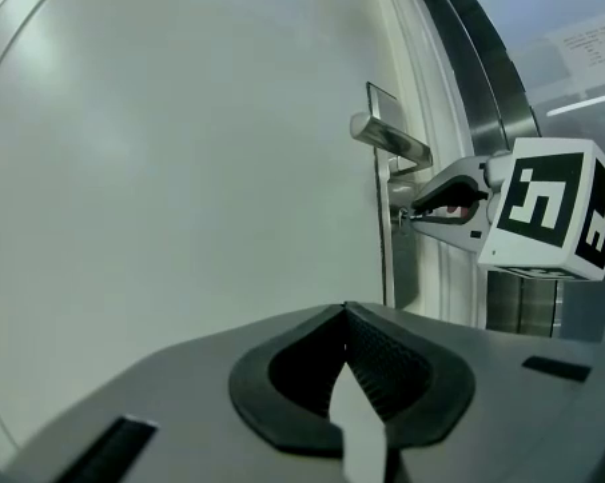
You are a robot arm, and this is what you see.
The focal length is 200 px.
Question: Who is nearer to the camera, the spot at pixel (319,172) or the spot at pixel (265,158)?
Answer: The spot at pixel (265,158)

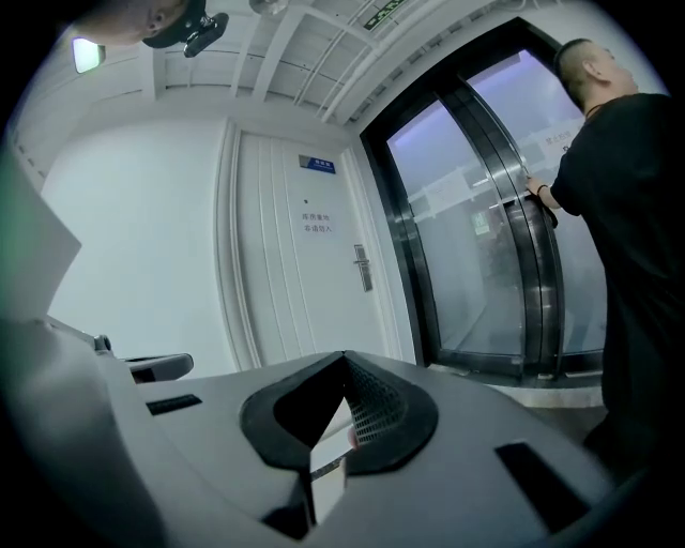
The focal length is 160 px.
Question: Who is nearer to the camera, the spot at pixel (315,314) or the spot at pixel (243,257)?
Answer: The spot at pixel (243,257)

